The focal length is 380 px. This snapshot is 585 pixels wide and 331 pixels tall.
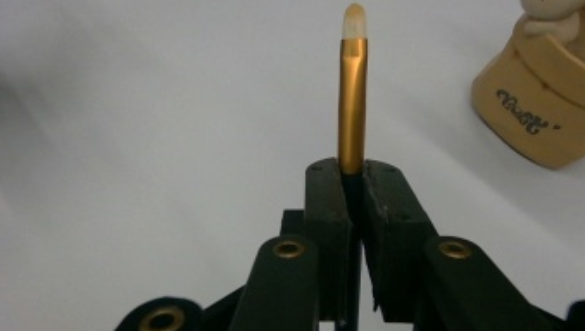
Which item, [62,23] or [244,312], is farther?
[62,23]

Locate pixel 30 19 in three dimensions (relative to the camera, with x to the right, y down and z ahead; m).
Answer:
(-0.226, -0.126, 0.340)

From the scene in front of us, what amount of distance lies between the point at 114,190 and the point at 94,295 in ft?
0.214

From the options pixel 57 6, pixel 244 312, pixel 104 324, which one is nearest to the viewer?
pixel 244 312

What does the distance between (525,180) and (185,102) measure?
231 mm

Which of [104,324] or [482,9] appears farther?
[482,9]

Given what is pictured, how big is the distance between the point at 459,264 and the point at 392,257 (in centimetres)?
1.2

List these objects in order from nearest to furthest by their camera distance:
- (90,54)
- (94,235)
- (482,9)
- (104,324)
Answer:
(104,324) → (94,235) → (482,9) → (90,54)

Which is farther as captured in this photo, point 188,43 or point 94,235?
point 188,43

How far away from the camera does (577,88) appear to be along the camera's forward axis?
16.5cm

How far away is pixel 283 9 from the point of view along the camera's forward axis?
1.025 feet

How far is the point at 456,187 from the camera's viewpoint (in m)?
0.220

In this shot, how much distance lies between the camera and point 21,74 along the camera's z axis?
1.009ft

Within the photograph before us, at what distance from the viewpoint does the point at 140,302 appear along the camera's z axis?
210mm

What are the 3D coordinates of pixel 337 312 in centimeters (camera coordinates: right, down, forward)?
(0.9, 2.9, 7.3)

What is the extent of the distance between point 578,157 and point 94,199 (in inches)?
11.47

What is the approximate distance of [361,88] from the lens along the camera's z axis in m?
0.080

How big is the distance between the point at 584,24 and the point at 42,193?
1.129ft

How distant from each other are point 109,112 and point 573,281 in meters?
0.311

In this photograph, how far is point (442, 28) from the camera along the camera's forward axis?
28.3 cm

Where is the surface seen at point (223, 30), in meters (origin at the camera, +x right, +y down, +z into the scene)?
(-0.055, -0.109, 0.308)

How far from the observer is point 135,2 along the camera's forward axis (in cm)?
33.7

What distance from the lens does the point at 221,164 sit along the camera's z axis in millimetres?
247
